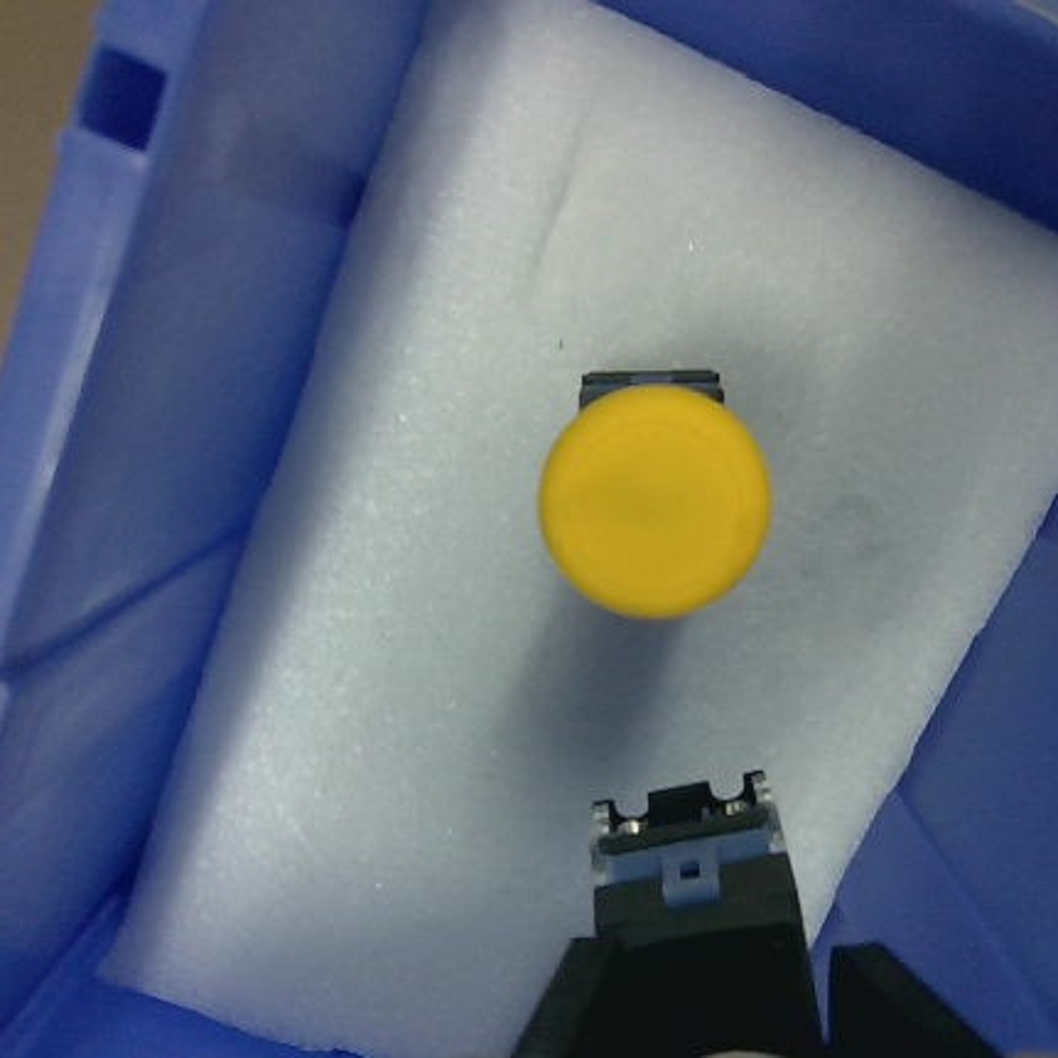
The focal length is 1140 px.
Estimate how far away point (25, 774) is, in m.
0.183
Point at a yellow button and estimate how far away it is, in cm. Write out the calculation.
Position in the image: (654, 479)
Edge pixels: (541, 501), (769, 501)
Apparent span = 769 − 541 = 228 px
Real span ≈ 3.7 cm
Depth = focal length × real span ÷ apparent span = 1140 × 3.7 ÷ 228 = 18.5 cm
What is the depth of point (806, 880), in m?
0.286
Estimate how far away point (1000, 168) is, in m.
0.236
